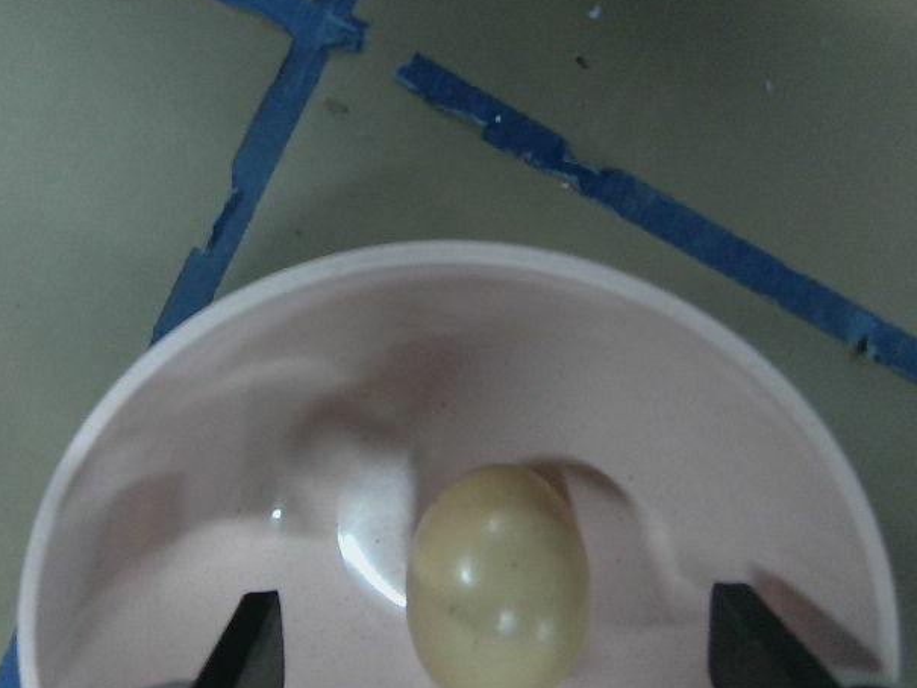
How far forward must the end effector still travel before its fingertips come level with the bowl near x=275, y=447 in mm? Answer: 8 mm.
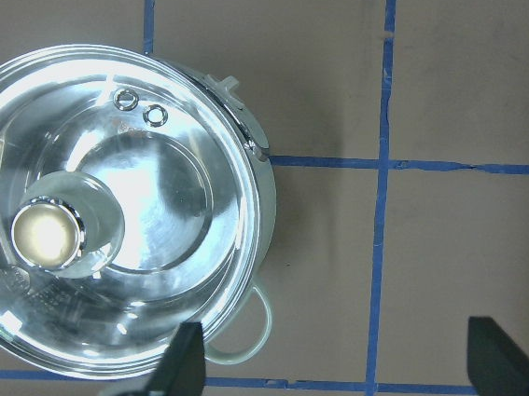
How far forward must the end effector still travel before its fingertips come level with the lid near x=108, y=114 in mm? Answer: 220 mm.
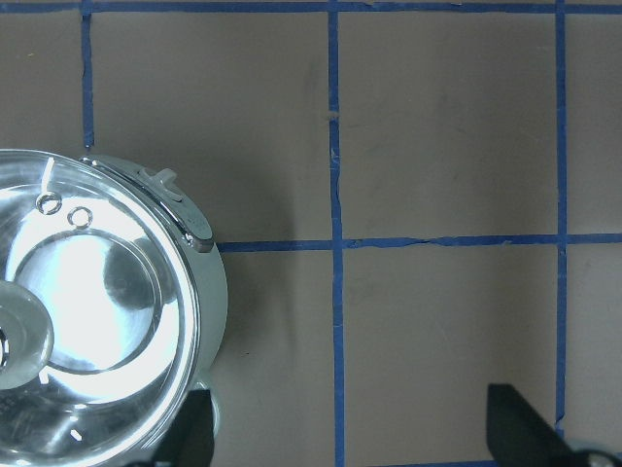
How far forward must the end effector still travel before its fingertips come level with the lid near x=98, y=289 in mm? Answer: 249 mm.
